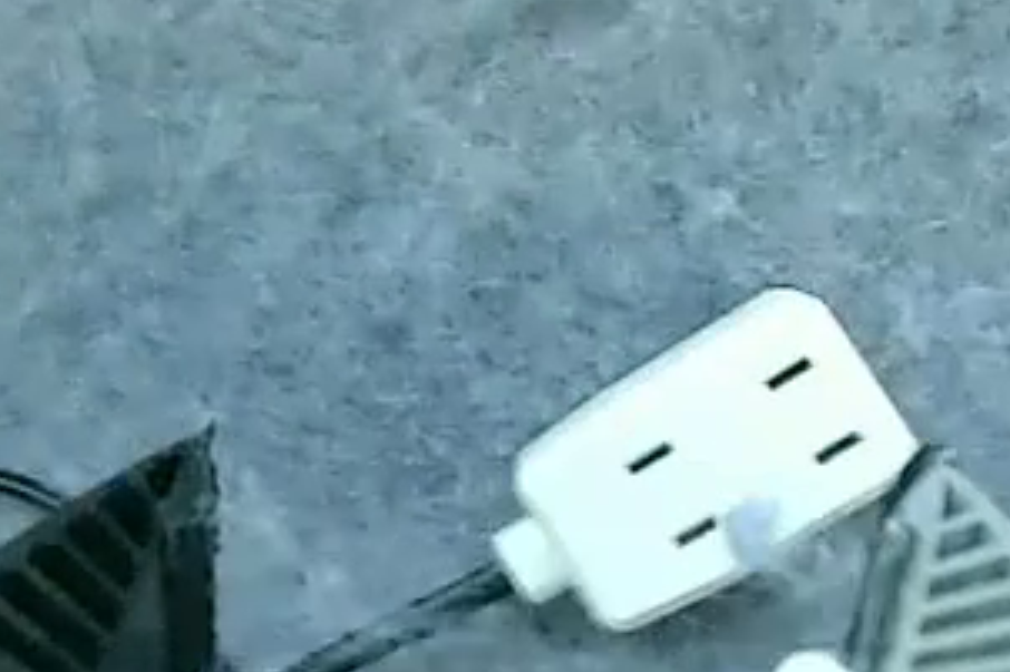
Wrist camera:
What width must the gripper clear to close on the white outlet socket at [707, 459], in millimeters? 34 millimeters
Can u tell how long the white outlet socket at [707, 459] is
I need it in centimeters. 6.1 centimeters
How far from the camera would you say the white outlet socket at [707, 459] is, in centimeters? 22.2 centimeters
